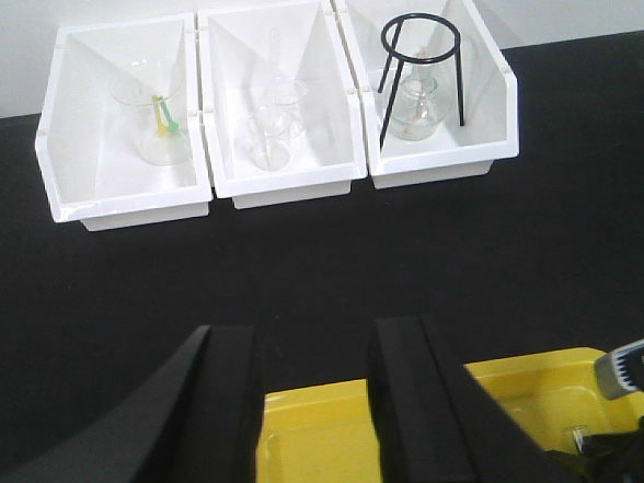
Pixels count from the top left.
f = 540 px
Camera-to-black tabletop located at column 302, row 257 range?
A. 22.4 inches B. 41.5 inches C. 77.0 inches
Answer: A
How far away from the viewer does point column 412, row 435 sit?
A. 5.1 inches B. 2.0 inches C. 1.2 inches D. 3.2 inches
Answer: D
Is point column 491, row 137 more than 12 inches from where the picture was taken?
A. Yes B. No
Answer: A
